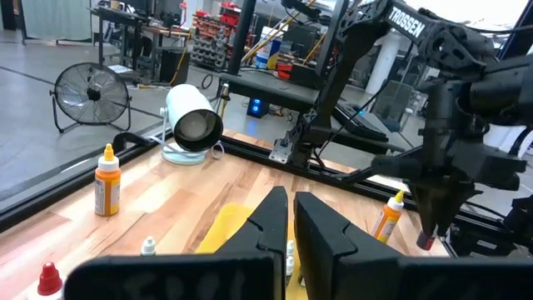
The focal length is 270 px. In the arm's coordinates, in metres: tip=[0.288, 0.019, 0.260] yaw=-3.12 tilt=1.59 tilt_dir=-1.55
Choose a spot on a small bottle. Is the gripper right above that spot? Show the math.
Small bottle: at (108, 187)
Going straight down, the gripper lands: below the image
Gap right in the image ≈ -0.217 m
Gap up in the image ≈ 0.282 m
Image right, in the arm's axes = (cos(yaw), sin(yaw)) = (cos(-3.12), sin(-3.12)) = (-1.000, -0.022)
Image up, in the arm's axes = (-sin(yaw), cos(yaw)) = (0.022, -1.000)
Move = gap right × image right + gap up × image up = -0.217 × (-1.000, -0.022) + 0.282 × (0.022, -1.000) = (0.223, -0.277) m
New position = tip + move = (0.288, 0.019) + (0.223, -0.277) = (0.511, -0.258) m
Length of the move = √(0.223² + (-0.277)²) = 0.356 m
Lined up (within 0.02 m)? 0.356 ≥ 0.02, so no
